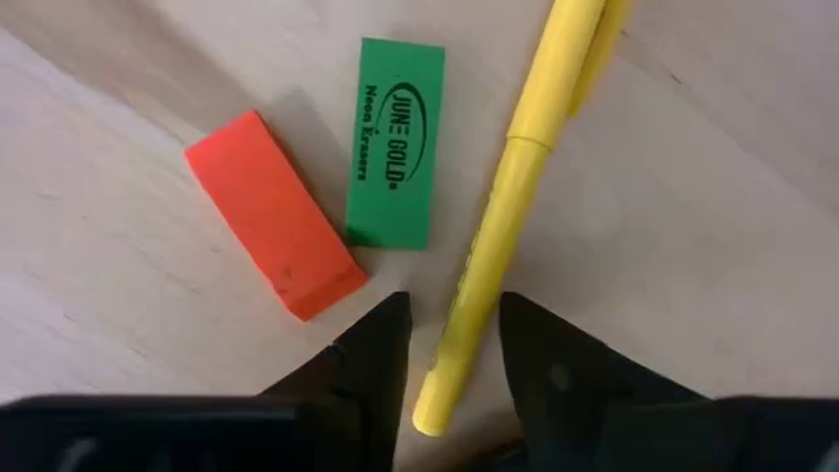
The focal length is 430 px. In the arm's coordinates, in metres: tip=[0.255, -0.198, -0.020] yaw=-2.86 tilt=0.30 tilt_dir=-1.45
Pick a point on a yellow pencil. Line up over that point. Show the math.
Yellow pencil: at (505, 224)
Spot straight below the gripper: (461, 313)
Gap right in the picture ≈ 0.008 m
Gap up in the picture ≈ 0.023 m
Picture right, in the arm's axes = (cos(yaw), sin(yaw)) = (cos(-2.86), sin(-2.86)) = (-0.961, -0.278)
Picture up, in the arm's axes = (-sin(yaw), cos(yaw)) = (0.278, -0.961)
Move = gap right × picture right + gap up × picture up = 0.008 × (-0.961, -0.278) + 0.023 × (0.278, -0.961) = (-0.001, -0.024) m
New position = tip + move = (0.255, -0.198) + (-0.001, -0.024) = (0.254, -0.222) m
Length of the move = √((-0.001)² + (-0.024)²) = 0.024 m
Already lined up (within 0.02 m)? 0.024 ≥ 0.02, so no
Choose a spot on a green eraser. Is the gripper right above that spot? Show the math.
Green eraser: at (392, 160)
Spot straight below the gripper: (461, 313)
Gap right in the picture ≈ -0.017 m
Gap up in the picture ≈ 0.037 m
Picture right, in the arm's axes = (cos(yaw), sin(yaw)) = (cos(-2.86), sin(-2.86)) = (-0.961, -0.278)
Picture up, in the arm's axes = (-sin(yaw), cos(yaw)) = (0.278, -0.961)
Move = gap right × picture right + gap up × picture up = -0.017 × (-0.961, -0.278) + 0.037 × (0.278, -0.961) = (0.027, -0.031) m
New position = tip + move = (0.255, -0.198) + (0.027, -0.031) = (0.282, -0.229) m
Length of the move = √(0.027² + (-0.031)²) = 0.041 m
Lined up (within 0.02 m)? 0.041 ≥ 0.02, so no
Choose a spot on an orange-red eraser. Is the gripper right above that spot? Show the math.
Orange-red eraser: at (273, 214)
Spot straight below the gripper: (461, 313)
Gap right in the picture ≈ -0.044 m
Gap up in the picture ≈ 0.025 m
Picture right, in the arm's axes = (cos(yaw), sin(yaw)) = (cos(-2.86), sin(-2.86)) = (-0.961, -0.278)
Picture up, in the arm's axes = (-sin(yaw), cos(yaw)) = (0.278, -0.961)
Move = gap right × picture right + gap up × picture up = -0.044 × (-0.961, -0.278) + 0.025 × (0.278, -0.961) = (0.049, -0.012) m
New position = tip + move = (0.255, -0.198) + (0.049, -0.012) = (0.304, -0.210) m
Length of the move = √(0.049² + (-0.012)²) = 0.050 m
Lined up (within 0.02 m)? 0.050 ≥ 0.02, so no
